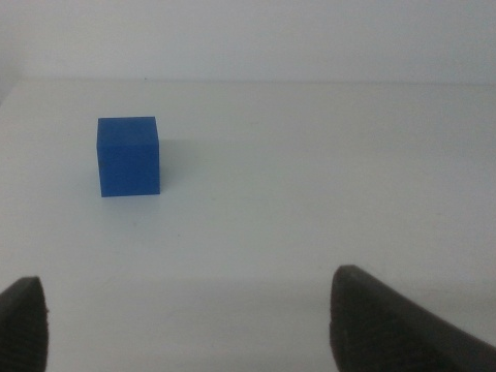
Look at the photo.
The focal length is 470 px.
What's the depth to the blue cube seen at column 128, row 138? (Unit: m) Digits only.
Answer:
0.380
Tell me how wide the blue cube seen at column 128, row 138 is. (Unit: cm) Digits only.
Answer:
4.8
